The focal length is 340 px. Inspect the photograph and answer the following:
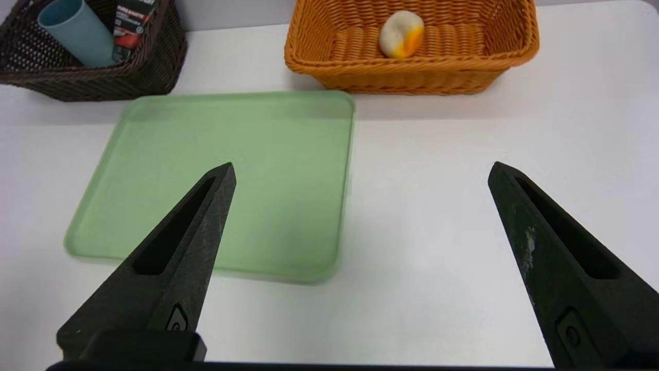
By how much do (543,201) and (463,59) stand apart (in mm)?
317

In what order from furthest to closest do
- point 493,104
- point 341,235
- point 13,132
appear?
1. point 13,132
2. point 493,104
3. point 341,235

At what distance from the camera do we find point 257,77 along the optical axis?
1.760 feet

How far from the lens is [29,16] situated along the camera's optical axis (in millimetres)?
583

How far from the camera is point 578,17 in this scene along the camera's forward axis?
467 millimetres

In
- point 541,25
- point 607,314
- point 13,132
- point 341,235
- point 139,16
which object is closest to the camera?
point 607,314

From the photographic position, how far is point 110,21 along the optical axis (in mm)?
595

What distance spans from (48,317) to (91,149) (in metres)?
0.251

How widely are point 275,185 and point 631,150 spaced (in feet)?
1.367

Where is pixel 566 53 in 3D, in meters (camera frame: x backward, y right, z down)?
(-0.445, 0.315, -0.180)

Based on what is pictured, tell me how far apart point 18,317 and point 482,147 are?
2.021 ft

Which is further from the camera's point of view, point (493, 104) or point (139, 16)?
point (139, 16)

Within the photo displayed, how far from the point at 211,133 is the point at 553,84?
1.547 ft

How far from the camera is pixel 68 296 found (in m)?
0.419

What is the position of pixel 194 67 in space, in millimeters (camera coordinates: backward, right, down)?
(-575, -238, -207)

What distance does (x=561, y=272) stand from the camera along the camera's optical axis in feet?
0.253

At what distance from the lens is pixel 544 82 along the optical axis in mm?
431

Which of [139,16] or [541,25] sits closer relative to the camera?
[541,25]

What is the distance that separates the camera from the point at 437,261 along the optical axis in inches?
14.09

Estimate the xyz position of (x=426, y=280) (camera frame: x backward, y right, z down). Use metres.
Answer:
(-0.351, 0.099, 0.098)

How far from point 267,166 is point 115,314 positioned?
392mm

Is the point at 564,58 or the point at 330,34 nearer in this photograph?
the point at 564,58

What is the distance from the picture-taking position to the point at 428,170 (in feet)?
1.332
